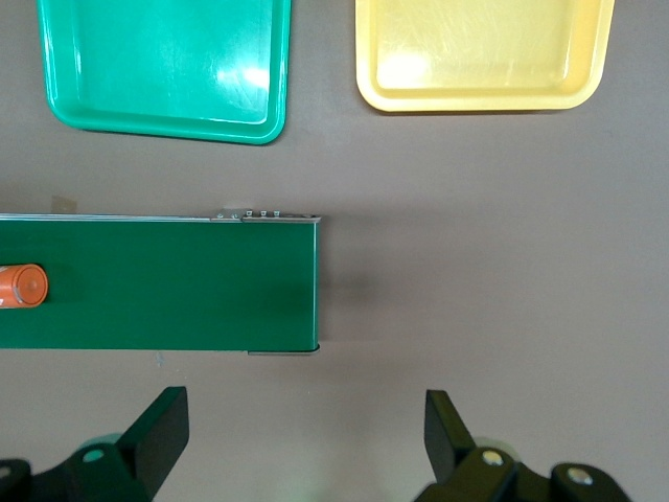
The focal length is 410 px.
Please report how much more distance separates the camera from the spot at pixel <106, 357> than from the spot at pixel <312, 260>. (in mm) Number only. 98
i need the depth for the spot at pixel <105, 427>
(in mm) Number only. 566
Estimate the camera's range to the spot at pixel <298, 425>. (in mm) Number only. 570
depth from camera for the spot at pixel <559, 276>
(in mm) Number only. 518
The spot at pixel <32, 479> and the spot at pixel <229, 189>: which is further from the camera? spot at pixel <229, 189>
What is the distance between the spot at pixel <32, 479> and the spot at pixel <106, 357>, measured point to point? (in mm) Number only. 498
